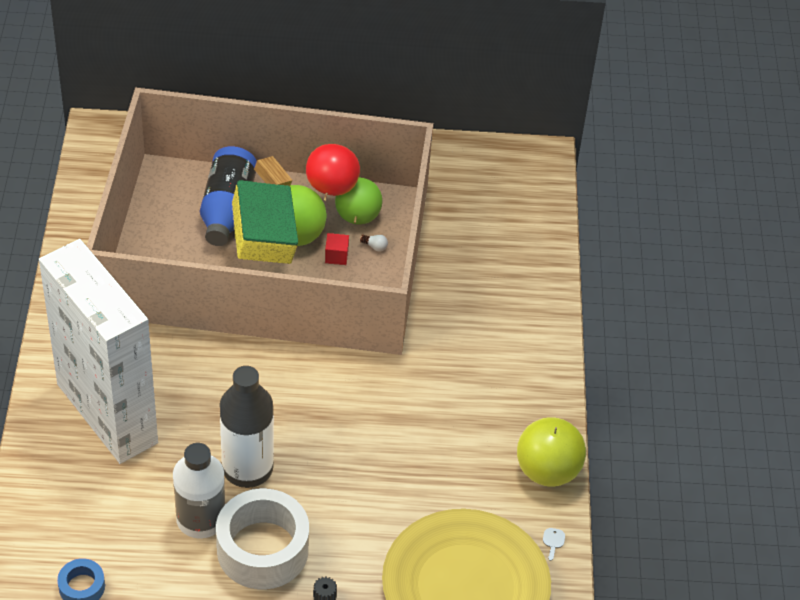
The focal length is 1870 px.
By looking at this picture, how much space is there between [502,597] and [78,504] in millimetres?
510

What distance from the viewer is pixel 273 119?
2.495 metres

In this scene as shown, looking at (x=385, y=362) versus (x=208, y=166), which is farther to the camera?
(x=208, y=166)

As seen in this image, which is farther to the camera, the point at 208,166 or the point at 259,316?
the point at 208,166

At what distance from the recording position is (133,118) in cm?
246.4

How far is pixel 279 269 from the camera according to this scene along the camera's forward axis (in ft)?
8.044

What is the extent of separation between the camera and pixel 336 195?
8.041 ft

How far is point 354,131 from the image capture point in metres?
2.493

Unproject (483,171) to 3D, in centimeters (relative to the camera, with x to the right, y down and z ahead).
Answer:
(11.6, -17.8, 259.1)

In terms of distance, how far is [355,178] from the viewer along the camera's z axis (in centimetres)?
243.7

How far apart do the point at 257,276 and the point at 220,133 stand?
31.5 cm

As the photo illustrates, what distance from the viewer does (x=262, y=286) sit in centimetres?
230.4

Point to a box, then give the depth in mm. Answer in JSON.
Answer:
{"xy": [100, 350], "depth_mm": 2097}

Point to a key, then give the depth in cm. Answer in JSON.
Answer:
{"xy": [553, 540], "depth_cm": 220.1}

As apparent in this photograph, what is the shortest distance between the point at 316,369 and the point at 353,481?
17.6 centimetres

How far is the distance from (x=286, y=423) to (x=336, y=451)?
2.91 inches

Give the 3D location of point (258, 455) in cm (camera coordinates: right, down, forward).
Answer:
(-16.6, 18.2, 218.6)

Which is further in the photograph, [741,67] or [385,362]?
[741,67]

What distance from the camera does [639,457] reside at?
3.225 metres
